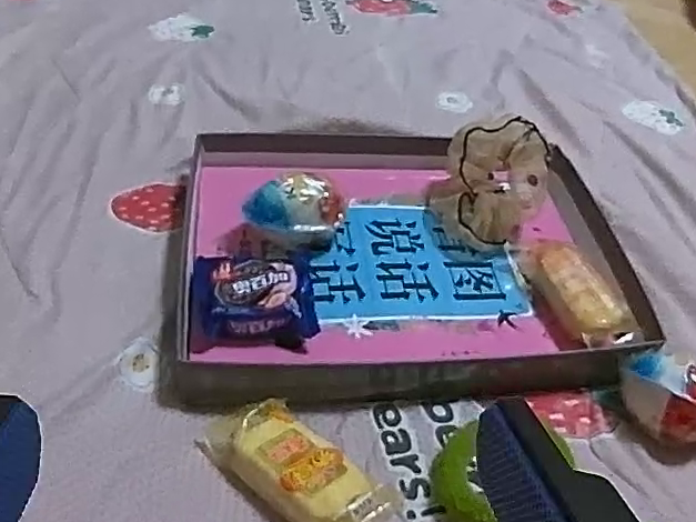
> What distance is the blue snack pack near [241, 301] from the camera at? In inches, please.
From the viewpoint of this photo, the blue snack pack near [241, 301] is 16.1 in away.
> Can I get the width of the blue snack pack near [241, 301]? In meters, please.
In reality, the blue snack pack near [241, 301] is 0.075 m wide.
